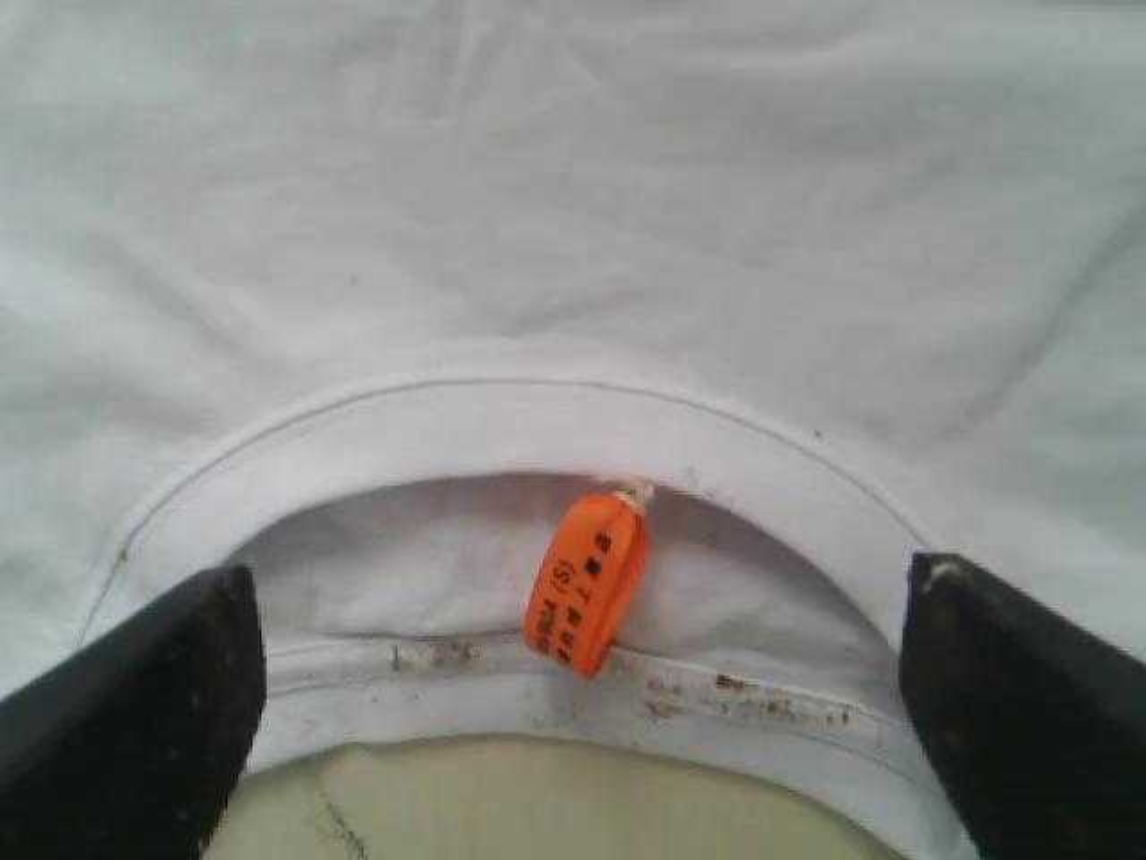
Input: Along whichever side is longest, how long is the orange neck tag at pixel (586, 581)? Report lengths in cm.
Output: 3.4cm
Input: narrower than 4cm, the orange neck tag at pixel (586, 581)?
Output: Yep
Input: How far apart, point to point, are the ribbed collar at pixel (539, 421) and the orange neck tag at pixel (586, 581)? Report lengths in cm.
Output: 3.1cm
